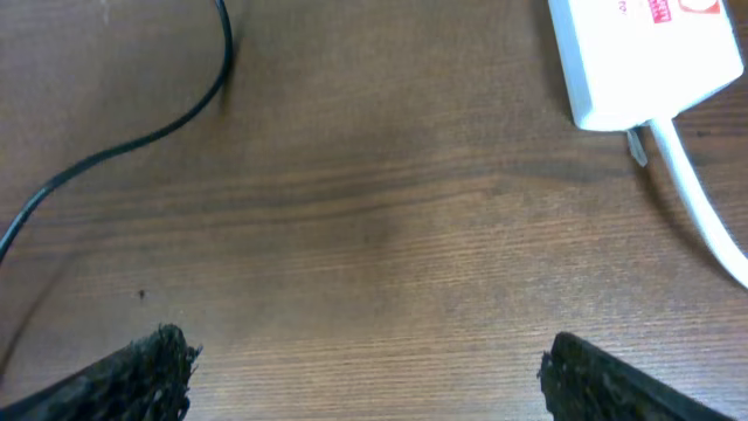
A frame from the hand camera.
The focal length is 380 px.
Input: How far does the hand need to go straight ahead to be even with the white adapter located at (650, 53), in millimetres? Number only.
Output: 106
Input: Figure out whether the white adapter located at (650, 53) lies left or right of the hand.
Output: right
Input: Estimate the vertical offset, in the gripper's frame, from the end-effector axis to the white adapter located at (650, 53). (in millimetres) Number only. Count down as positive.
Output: -65
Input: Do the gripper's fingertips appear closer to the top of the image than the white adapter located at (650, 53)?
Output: no
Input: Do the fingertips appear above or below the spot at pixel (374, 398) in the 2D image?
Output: above
